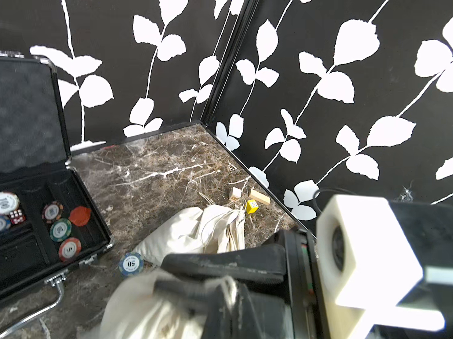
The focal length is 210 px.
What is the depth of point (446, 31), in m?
0.431
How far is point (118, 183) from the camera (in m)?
0.524
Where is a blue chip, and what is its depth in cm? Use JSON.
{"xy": [132, 262], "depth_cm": 36.6}
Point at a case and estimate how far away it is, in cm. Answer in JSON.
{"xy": [5, 139], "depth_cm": 36.0}
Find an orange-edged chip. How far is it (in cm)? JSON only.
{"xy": [79, 217], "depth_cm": 42.1}
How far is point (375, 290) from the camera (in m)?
0.069
